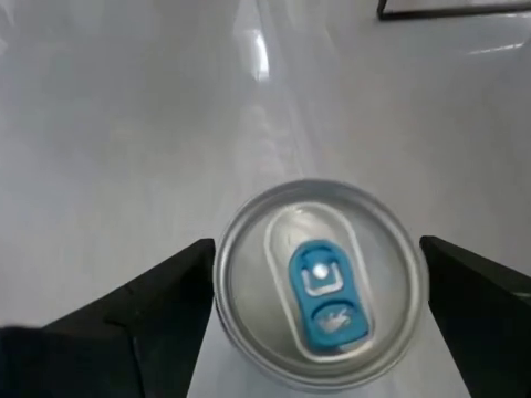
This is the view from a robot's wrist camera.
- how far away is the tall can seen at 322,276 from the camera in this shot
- Approximately 9.3 centimetres.
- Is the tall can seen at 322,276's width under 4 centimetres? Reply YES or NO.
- NO.
